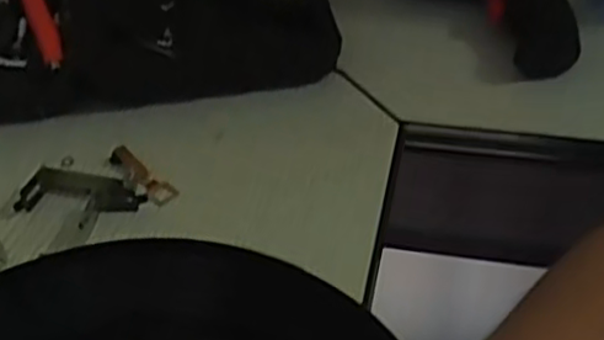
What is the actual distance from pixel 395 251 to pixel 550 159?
0.168 meters

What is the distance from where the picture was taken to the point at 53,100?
0.500m

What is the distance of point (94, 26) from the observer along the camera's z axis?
0.552m

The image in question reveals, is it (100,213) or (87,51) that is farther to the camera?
(87,51)

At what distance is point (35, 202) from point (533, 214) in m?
0.324

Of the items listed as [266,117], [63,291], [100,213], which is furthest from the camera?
[266,117]

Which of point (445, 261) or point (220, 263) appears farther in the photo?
point (445, 261)

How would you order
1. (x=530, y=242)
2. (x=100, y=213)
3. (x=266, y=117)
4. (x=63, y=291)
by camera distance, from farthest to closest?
(x=530, y=242), (x=266, y=117), (x=100, y=213), (x=63, y=291)

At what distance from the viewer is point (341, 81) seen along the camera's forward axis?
523 mm

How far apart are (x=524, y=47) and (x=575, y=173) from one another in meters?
0.085

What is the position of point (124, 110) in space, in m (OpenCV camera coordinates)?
(-0.113, -0.038, 0.500)

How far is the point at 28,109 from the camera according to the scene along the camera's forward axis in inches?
19.76

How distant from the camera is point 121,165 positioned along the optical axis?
0.469m

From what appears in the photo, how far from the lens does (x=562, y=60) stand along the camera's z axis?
1.670ft

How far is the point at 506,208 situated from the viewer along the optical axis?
0.538 meters

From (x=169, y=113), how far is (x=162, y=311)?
17.2 cm

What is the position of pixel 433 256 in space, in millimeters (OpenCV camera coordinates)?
(102, 67, 611)

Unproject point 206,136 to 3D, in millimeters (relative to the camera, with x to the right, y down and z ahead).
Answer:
(-59, -21, 483)

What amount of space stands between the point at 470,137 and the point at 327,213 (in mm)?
102

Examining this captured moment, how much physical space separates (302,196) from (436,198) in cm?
12.5

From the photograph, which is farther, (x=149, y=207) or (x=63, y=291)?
(x=149, y=207)

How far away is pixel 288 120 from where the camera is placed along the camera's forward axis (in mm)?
486

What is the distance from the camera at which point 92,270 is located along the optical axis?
35.6 cm
